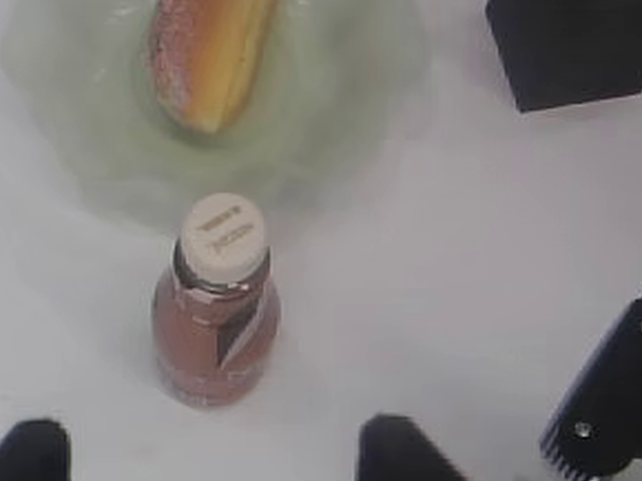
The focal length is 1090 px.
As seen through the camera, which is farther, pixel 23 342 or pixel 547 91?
pixel 547 91

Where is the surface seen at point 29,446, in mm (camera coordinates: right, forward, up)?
(-30, 109, -21)

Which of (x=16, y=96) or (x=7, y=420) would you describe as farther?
(x=16, y=96)

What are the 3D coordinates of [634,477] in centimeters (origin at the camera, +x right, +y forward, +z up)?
(14.8, 54.9, -11.3)

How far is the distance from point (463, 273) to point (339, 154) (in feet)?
0.30

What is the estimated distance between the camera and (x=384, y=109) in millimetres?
562

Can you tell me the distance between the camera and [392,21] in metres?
0.59

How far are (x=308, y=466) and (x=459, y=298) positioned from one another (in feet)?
0.39

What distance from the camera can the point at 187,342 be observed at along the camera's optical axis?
1.512ft

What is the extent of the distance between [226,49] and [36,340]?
0.18 m

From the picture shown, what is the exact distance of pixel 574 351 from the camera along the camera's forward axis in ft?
1.87

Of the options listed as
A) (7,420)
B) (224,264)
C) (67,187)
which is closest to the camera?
(224,264)

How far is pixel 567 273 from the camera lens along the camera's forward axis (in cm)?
58.7

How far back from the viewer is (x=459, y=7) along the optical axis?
0.65m

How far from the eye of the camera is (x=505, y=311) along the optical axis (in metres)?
0.57

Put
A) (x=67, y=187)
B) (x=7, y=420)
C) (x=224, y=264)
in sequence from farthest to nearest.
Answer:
(x=67, y=187), (x=7, y=420), (x=224, y=264)

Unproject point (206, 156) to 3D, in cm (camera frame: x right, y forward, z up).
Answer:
(-6.1, 58.5, 4.6)

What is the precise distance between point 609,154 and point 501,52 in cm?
8.2

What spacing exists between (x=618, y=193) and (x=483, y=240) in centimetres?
8.0

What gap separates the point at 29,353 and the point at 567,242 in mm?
286

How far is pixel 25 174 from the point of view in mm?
573

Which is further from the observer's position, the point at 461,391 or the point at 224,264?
the point at 461,391

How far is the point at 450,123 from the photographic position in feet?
2.02
